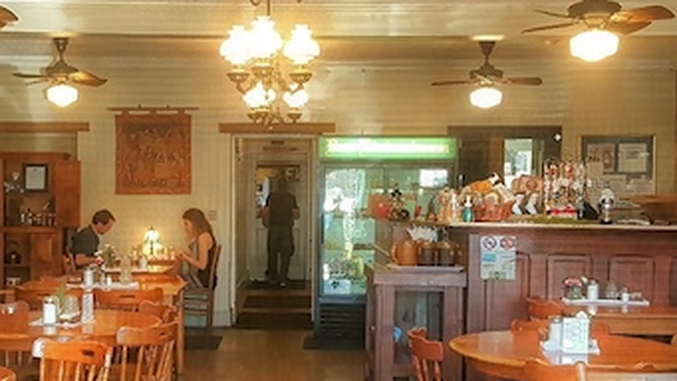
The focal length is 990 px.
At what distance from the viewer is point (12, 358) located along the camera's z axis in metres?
6.94

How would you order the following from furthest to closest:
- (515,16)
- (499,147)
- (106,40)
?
(499,147), (106,40), (515,16)

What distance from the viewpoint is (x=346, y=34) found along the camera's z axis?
852 centimetres

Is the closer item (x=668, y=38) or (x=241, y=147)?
(x=668, y=38)

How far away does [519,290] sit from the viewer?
24.4ft

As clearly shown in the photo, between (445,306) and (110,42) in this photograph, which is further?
(110,42)

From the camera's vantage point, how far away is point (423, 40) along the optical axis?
9.13m

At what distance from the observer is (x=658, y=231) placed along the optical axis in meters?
7.46

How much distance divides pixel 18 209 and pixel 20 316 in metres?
6.49

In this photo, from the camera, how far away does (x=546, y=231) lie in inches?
293

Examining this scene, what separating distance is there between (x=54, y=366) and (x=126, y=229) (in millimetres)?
7006

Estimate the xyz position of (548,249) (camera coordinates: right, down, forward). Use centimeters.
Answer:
(156, 44, 746)

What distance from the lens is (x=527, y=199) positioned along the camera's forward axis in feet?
25.8

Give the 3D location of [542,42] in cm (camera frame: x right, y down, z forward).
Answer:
(207, -149, 1032)

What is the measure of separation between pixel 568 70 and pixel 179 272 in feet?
17.3

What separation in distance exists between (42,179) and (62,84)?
2.87m

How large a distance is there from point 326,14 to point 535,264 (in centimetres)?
275

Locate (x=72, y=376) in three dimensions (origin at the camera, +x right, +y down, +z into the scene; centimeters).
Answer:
(-133, 93, 482)

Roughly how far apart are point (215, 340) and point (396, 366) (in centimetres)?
367

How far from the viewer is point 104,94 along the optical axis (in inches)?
462

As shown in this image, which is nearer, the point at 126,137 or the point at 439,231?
the point at 439,231

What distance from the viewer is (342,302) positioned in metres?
10.7

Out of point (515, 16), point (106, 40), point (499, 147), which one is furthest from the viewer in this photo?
point (499, 147)
